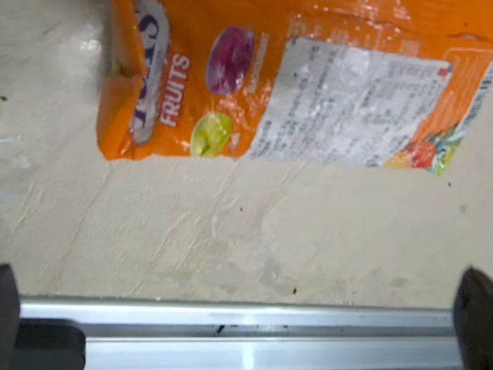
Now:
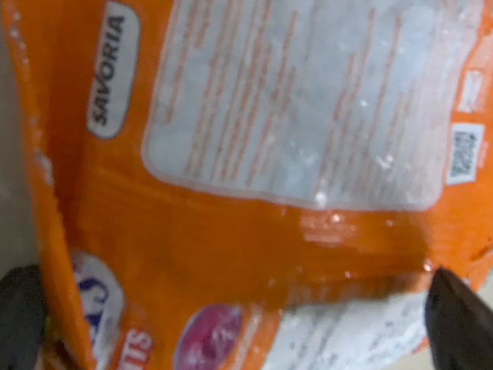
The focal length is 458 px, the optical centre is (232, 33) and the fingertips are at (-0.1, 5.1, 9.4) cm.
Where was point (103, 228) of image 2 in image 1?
out of view
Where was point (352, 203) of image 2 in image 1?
out of view
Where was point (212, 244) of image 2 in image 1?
out of view
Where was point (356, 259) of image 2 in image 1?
[340, 2]
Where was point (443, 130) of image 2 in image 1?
out of view
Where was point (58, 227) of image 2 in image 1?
out of view
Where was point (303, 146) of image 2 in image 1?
out of view
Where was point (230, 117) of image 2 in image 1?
out of view
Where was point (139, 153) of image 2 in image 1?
out of view
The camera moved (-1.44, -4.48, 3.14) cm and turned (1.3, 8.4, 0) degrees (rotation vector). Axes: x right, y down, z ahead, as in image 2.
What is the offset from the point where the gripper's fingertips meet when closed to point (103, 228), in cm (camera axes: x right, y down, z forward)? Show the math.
Same point in image 1: out of view, so can't triangulate
Depth by eye ≈ 7.8 cm
Right of the camera ≈ -2.2 cm
Down from the camera ≈ 3.1 cm
From the fingertips = (right, down, depth) - fingertips = (-2.2, 3.1, 7.8) - (-0.1, 5.1, 9.4) = (-2.1, -2.0, -1.6) cm
Between the fingers? no
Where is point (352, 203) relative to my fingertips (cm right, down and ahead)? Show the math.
Same point in image 1: out of view, so can't triangulate
Depth by eye ≈ 8.7 cm
Right of the camera ≈ 2.3 cm
Down from the camera ≈ 3.0 cm
From the fingertips = (right, down, depth) - fingertips = (2.3, 3.0, 8.7) - (-0.1, 5.1, 9.4) = (2.4, -2.1, -0.7) cm
Between the fingers? no
